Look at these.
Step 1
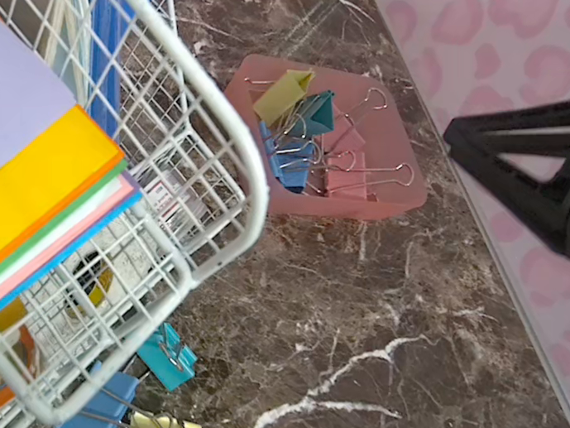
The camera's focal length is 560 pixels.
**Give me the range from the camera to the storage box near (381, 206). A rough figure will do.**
561 mm

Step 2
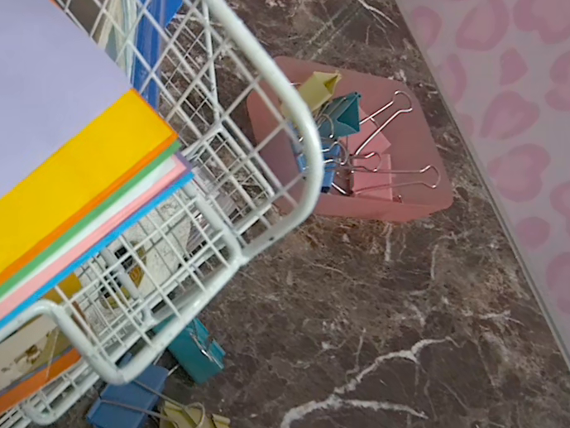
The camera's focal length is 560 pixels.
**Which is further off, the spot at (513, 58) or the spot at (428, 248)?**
The spot at (513, 58)

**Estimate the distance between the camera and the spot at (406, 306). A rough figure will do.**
553 mm

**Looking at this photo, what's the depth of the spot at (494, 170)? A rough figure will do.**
824 mm

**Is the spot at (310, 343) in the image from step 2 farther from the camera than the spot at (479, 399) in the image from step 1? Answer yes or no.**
No

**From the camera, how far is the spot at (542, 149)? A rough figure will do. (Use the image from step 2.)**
789 mm

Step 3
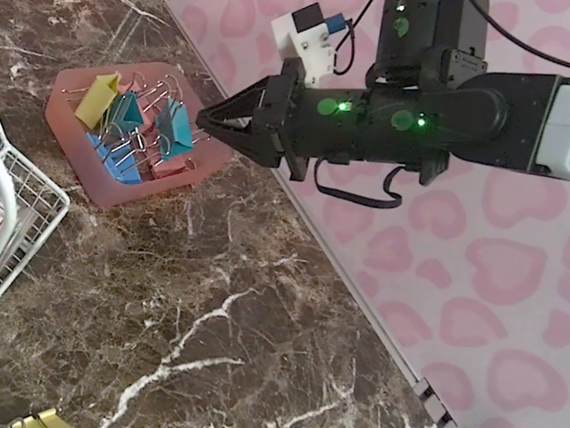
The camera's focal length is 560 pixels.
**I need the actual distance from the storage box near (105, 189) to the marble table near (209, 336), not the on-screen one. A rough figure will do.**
157 mm

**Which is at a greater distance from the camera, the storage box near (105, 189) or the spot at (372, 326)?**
The spot at (372, 326)

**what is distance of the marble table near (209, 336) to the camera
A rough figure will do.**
507 mm

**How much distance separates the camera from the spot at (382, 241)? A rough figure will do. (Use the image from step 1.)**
584 mm

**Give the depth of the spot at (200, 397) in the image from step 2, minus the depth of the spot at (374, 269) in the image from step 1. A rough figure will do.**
-178 mm

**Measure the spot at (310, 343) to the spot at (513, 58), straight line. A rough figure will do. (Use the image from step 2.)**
490 mm

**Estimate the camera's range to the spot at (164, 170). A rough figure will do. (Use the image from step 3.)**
559 mm

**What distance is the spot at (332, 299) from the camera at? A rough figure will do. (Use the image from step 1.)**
511 mm

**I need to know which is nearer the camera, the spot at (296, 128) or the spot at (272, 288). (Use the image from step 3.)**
The spot at (296, 128)

